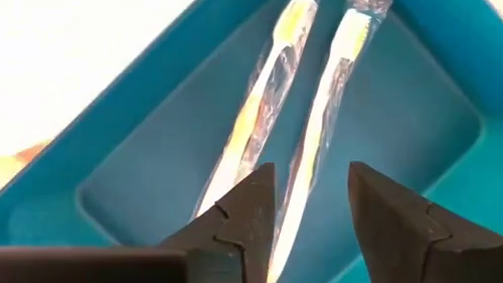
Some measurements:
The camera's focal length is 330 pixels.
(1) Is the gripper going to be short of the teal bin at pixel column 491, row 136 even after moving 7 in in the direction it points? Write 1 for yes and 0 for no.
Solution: 0
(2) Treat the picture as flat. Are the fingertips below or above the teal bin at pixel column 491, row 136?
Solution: below
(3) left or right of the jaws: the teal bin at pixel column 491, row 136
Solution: right
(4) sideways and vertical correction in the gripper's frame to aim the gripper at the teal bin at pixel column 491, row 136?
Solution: right: 5.0 in, then down: 1.1 in
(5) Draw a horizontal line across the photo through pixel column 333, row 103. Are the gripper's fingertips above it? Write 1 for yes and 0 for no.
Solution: 0
